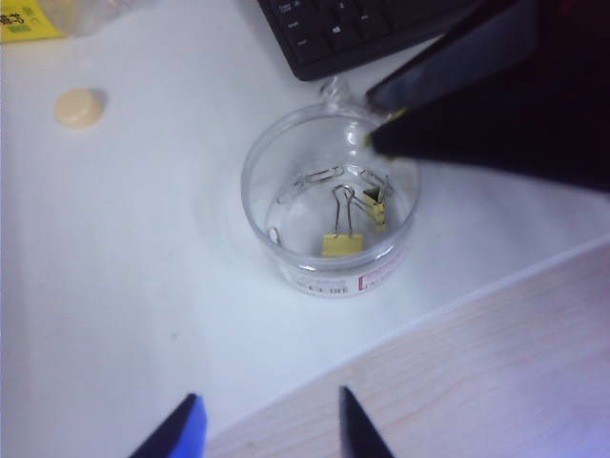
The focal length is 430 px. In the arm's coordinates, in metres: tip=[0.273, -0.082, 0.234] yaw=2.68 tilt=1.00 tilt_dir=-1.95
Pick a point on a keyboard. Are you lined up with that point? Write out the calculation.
Keyboard: pixel (327, 37)
Going straight down, the gripper lands at: (339, 444)
Gap right in the picture ≈ 0.000 m
Gap up in the picture ≈ 0.274 m
Picture right, in the arm's axes = (cos(yaw), sin(yaw)) = (cos(2.68), sin(2.68)) = (-0.895, 0.445)
Picture up, in the arm's axes = (-sin(yaw), cos(yaw)) = (-0.445, -0.895)
Move = gap right · picture right + gap up · picture up = 0.000 · (-0.895, 0.445) + 0.274 · (-0.445, -0.895) = (-0.122, -0.245) m
Target = tip + move = (0.273, -0.082) + (-0.122, -0.245) = (0.151, -0.327) m
Length of the move = √((-0.122)² + (-0.245)²) = 0.274 m
Lined up (within 0.02 m)? 0.274 ≥ 0.02, so no
